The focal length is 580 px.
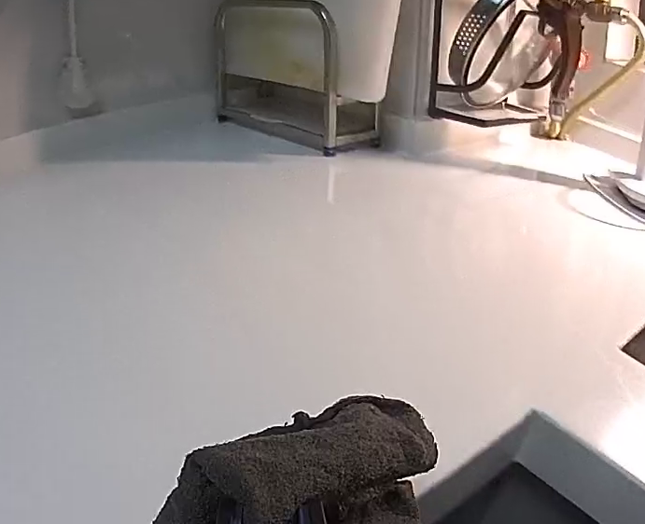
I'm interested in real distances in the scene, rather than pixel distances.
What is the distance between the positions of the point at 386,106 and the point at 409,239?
0.262 m

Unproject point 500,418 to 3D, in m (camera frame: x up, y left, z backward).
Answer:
(-0.071, -0.086, -0.257)

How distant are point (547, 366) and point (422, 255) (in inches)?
5.44

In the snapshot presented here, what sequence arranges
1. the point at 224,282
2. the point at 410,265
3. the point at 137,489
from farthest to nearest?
1. the point at 410,265
2. the point at 224,282
3. the point at 137,489

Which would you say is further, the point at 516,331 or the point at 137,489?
the point at 516,331

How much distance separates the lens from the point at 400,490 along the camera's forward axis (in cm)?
12.6

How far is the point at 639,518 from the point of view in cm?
22.2

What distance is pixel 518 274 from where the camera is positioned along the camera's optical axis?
0.391 metres

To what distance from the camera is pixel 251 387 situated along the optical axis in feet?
0.880

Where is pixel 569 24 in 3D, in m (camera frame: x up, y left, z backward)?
(0.259, -0.260, -0.529)

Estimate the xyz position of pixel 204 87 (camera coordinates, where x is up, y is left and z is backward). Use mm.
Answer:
(238, 150, -730)

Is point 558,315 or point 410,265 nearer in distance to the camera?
point 558,315

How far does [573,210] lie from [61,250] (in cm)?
45.9

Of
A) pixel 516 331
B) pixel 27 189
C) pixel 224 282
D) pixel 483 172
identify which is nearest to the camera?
pixel 516 331

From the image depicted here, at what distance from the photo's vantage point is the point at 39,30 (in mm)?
559

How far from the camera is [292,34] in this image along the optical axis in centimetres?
59.7

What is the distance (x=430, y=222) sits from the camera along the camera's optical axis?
0.465 metres

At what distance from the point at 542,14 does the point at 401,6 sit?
150 millimetres

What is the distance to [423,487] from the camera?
217 mm

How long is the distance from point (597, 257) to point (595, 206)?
5.27 inches

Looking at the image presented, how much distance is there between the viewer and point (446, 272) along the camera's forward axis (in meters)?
0.384

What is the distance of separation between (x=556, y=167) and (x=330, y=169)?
0.290 metres

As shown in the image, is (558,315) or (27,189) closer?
(558,315)
